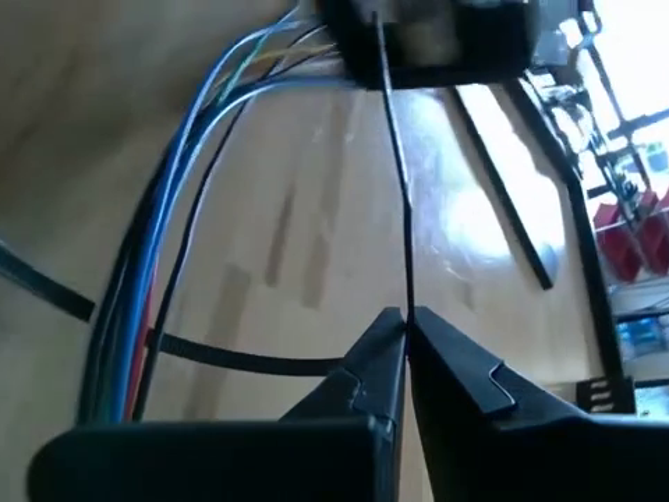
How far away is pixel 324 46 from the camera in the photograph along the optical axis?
9.32 inches

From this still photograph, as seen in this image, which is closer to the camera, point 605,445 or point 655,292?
point 605,445

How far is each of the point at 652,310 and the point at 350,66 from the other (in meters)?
3.624

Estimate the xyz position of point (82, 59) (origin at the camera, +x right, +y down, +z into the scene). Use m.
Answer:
(-0.072, -0.055, 0.134)

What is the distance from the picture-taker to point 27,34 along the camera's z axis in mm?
124

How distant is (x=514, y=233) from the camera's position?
38.6cm

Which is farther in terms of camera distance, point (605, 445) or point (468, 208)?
point (468, 208)

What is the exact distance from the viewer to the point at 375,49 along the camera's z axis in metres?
0.122

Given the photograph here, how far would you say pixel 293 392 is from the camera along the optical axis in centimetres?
15.5

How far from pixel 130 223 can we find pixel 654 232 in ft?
12.725

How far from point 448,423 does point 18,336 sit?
0.306 feet

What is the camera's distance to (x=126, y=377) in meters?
0.116

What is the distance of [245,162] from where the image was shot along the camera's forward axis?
17.0 centimetres

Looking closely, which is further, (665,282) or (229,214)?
(665,282)

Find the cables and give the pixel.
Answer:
(151,265)

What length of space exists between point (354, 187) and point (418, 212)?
2.26 inches

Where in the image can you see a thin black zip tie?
(407, 240)

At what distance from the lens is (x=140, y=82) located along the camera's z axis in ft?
0.480

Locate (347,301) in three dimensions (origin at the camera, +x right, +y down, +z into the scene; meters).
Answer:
(0.006, 0.021, 0.190)
